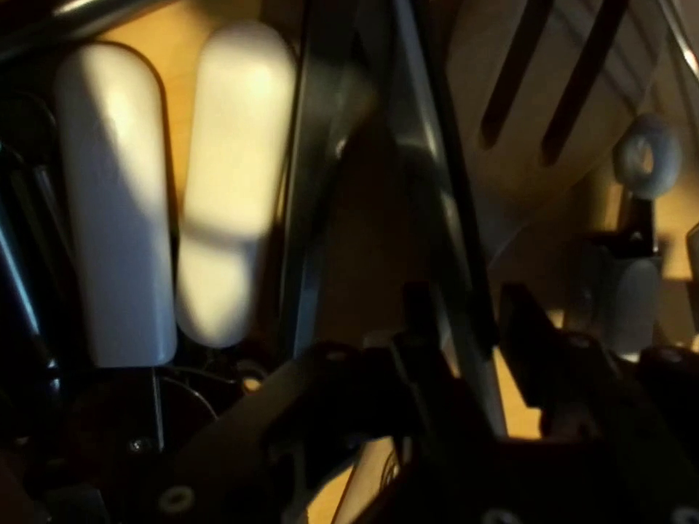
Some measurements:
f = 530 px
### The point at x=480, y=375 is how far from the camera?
6.4 in

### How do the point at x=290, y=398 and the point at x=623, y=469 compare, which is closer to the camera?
The point at x=623, y=469

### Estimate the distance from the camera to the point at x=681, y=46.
5.8 in

